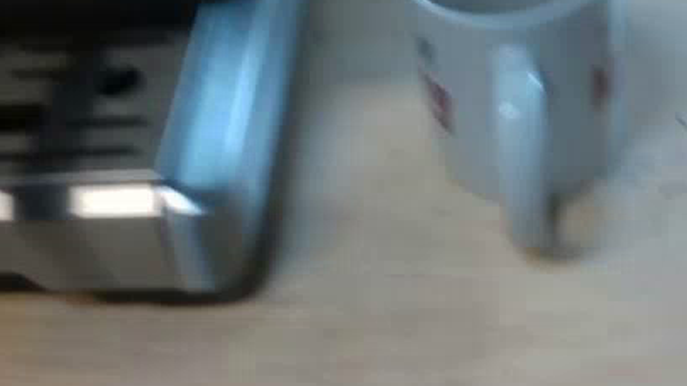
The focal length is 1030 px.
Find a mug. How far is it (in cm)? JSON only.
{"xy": [518, 49], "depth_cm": 36.1}
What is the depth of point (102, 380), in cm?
40.6
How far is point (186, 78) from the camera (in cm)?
42.3
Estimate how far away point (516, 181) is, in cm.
36.4
